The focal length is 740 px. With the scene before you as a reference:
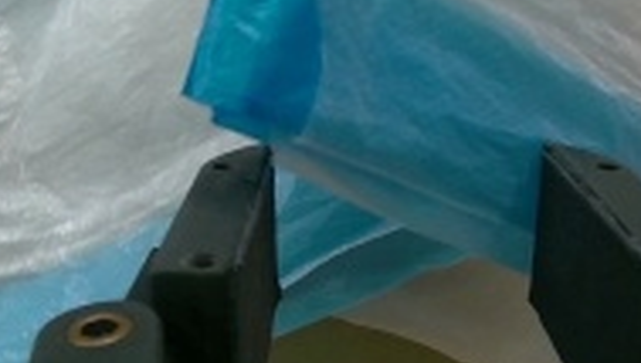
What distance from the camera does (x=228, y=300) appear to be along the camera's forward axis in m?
0.07

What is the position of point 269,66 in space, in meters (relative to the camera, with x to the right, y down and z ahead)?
(-0.006, -0.014, 0.091)

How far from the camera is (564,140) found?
108 millimetres

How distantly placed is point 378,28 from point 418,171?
2.0 centimetres

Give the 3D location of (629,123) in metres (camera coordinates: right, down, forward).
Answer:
(0.049, -0.009, 0.116)

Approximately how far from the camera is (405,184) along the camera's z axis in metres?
0.10

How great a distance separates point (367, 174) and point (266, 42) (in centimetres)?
2.2

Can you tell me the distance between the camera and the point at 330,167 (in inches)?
3.81

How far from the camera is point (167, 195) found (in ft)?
0.47

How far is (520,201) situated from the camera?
104 millimetres

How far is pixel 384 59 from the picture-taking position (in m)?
0.10

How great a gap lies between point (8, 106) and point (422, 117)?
0.10 meters

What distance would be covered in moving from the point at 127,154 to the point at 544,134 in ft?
0.27

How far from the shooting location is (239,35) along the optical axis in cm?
9.1

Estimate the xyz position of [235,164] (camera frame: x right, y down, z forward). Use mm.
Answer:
(-11, -2, 99)

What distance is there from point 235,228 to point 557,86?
2.17 inches

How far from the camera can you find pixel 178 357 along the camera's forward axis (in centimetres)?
7.6

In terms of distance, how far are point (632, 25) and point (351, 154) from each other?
0.06 m

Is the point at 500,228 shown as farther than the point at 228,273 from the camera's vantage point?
Yes
